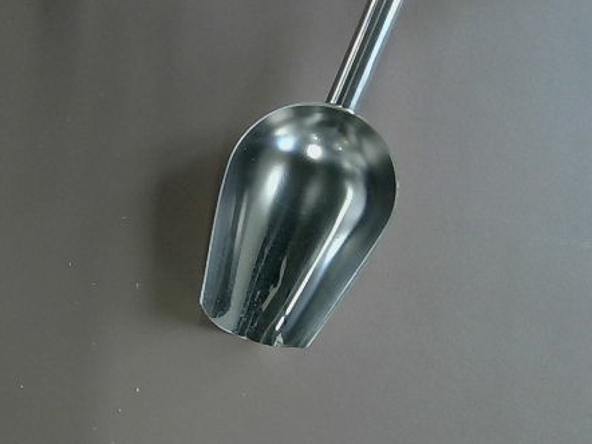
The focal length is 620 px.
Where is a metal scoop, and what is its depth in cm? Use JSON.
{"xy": [308, 188], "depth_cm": 37.3}
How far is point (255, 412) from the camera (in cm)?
38.4
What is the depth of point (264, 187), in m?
0.37
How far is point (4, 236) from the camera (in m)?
0.38
